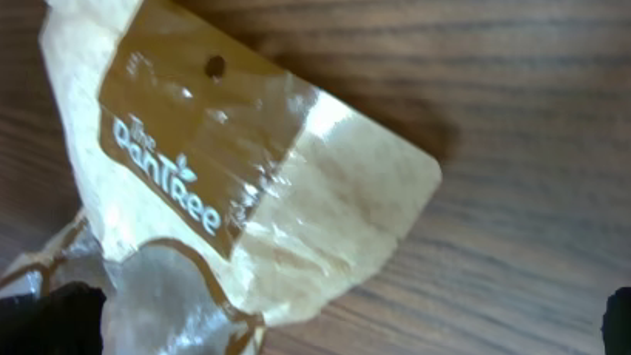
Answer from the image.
What is the Euclidean distance from the gripper fingertips to the packet, in mm? Return JSON.
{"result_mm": 73}
